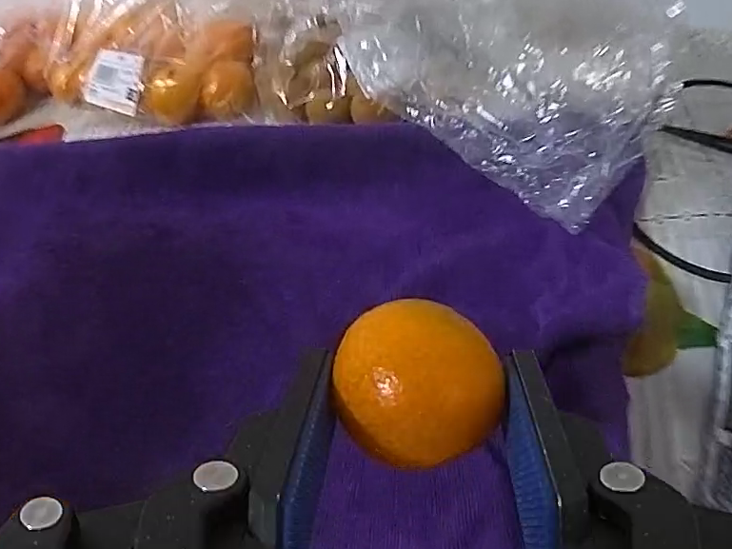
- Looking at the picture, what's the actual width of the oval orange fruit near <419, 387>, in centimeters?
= 3.2
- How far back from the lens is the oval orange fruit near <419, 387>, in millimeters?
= 102
